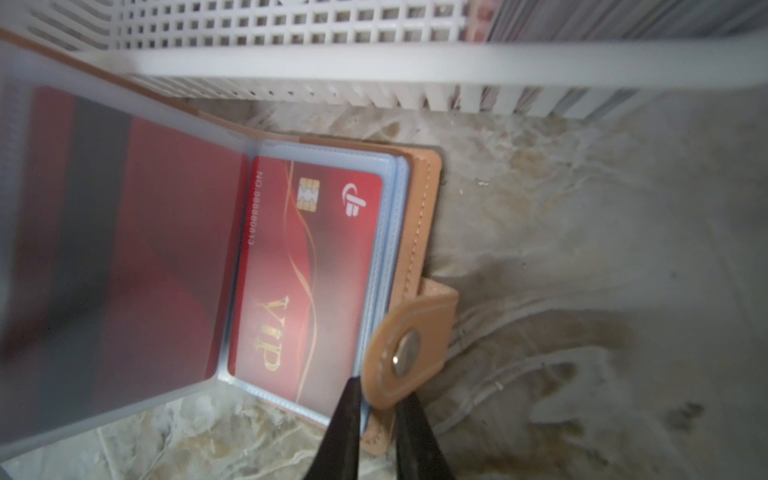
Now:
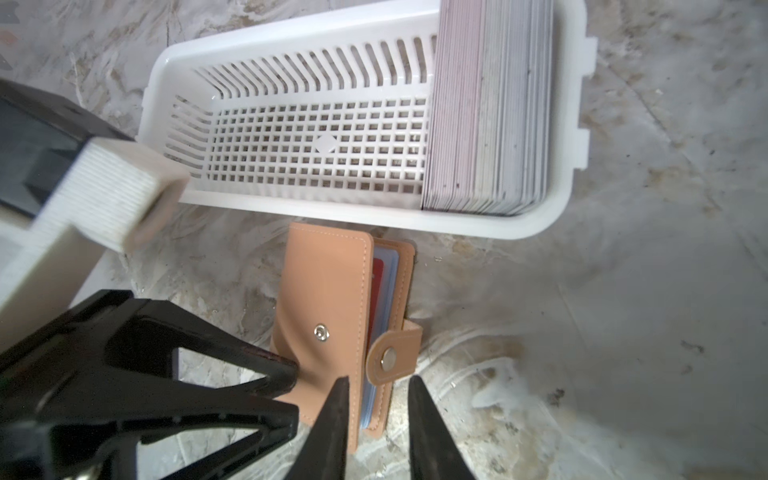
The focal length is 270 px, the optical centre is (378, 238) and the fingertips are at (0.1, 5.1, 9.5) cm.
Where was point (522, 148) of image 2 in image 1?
out of view
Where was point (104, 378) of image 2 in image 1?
out of view
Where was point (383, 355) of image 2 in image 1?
[398, 345]
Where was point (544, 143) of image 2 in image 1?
out of view
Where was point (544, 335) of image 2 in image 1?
[671, 313]
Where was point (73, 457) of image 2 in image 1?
out of view
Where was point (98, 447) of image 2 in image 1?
out of view
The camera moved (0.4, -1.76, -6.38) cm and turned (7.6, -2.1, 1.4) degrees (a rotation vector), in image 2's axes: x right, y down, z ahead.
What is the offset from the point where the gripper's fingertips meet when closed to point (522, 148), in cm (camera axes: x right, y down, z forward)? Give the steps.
In image 1: out of view, so can't triangulate
Depth: about 9.5 cm
Right of the camera: about 5.1 cm
Down from the camera: about -3.0 cm
From the fingertips = (right, down, depth) - fingertips = (5.1, -3.0, 9.5) - (0.1, 5.1, 9.5) = (5.0, -8.1, 0.0) cm
Would the fingertips close on that exact spot? no
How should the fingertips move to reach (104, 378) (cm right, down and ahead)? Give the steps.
In image 1: out of view, so can't triangulate
Depth: about 9.2 cm
Right of the camera: about -9.4 cm
Down from the camera: about 4.5 cm
From the fingertips = (right, down, depth) - fingertips = (-9.4, 4.5, 9.2) - (0.1, 5.1, 9.5) = (-9.5, -0.6, -0.3) cm
Would the fingertips close on that exact spot? no
